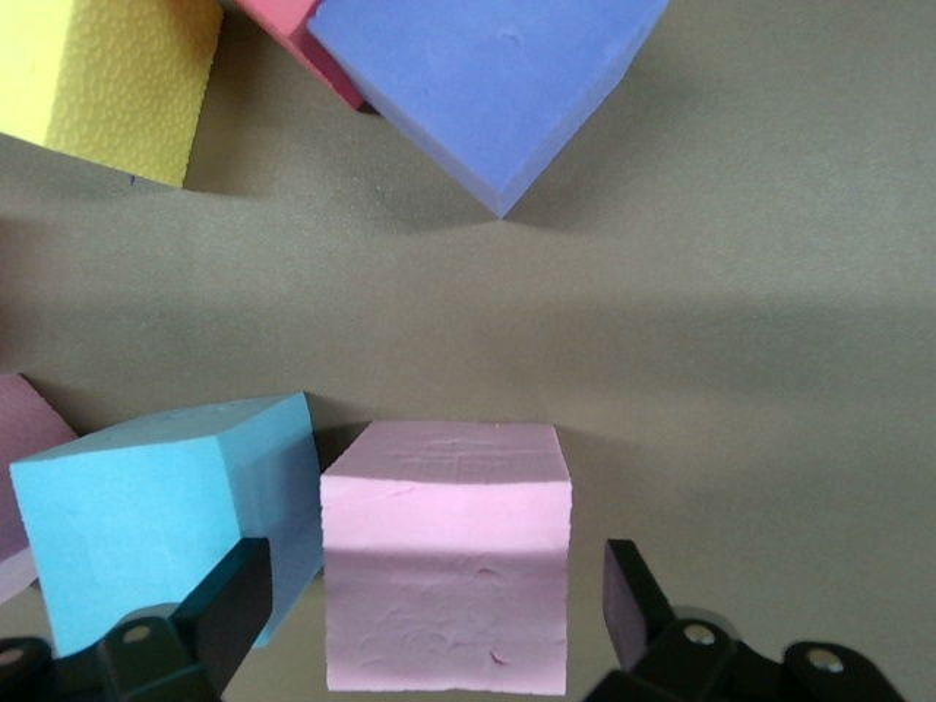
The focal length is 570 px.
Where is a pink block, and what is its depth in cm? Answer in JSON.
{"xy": [446, 515], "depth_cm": 14.1}
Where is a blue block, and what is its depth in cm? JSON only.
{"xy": [135, 508], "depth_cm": 14.7}
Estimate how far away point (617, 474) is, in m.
0.199
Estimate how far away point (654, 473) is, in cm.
19.8
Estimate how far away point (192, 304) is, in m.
0.200
